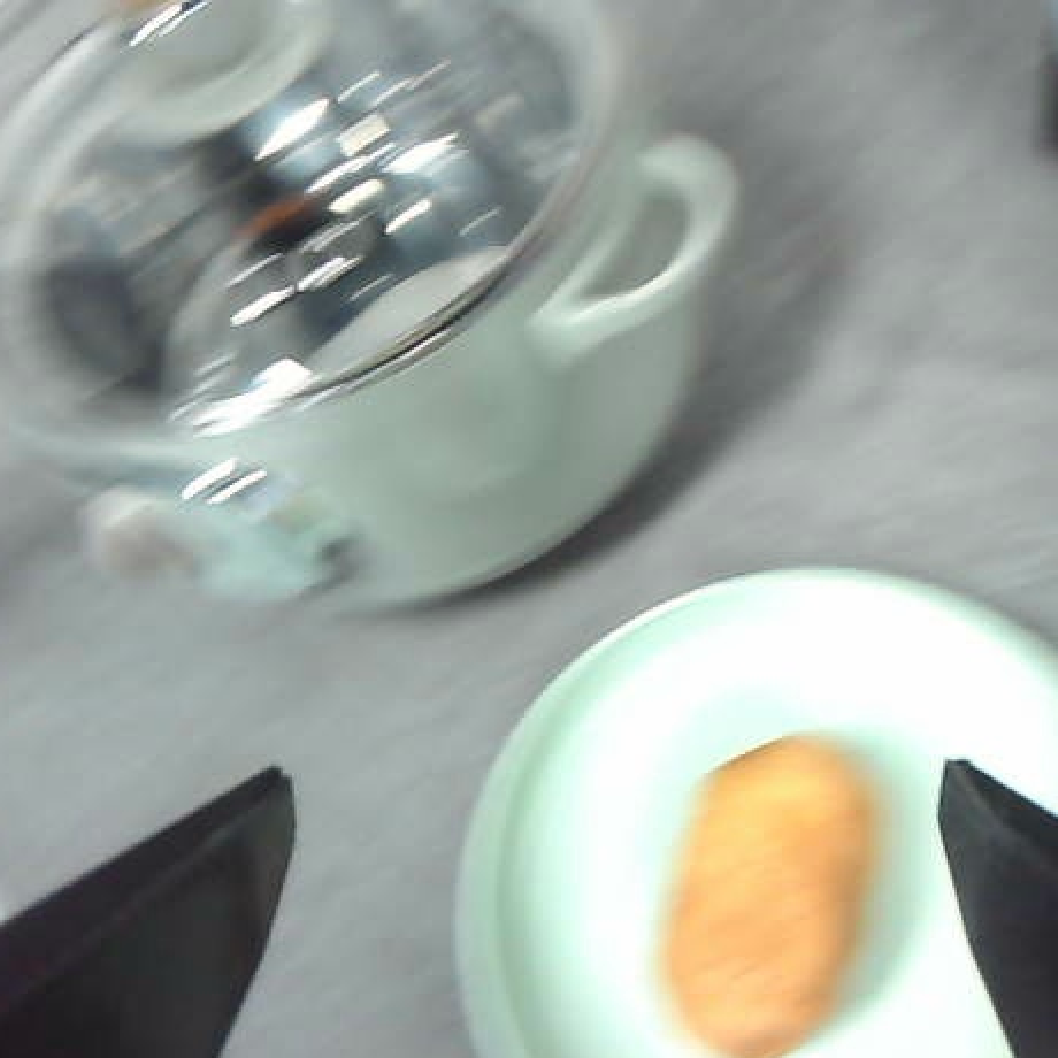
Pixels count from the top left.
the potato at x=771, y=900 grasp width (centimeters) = 5.0
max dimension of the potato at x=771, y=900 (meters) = 0.087
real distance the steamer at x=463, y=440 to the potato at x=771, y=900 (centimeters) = 15.9
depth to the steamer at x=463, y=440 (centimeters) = 31.7
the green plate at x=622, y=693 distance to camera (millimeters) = 354
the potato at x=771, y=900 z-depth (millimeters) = 272
